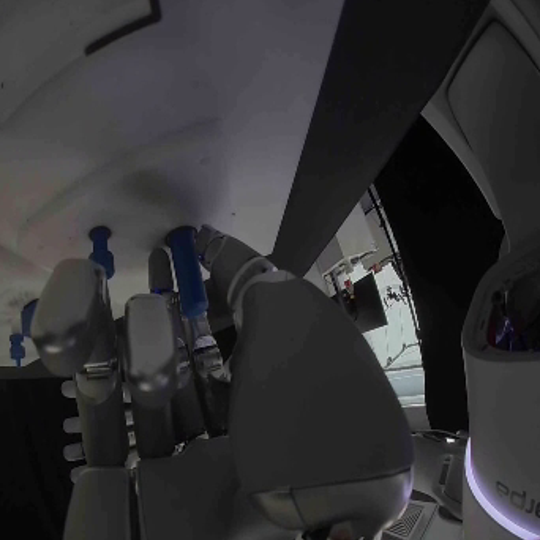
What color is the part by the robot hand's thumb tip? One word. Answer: Blue
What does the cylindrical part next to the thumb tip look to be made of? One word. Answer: Plastic
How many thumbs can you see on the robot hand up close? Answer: Just one
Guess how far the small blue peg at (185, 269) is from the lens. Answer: 11.6 centimeters
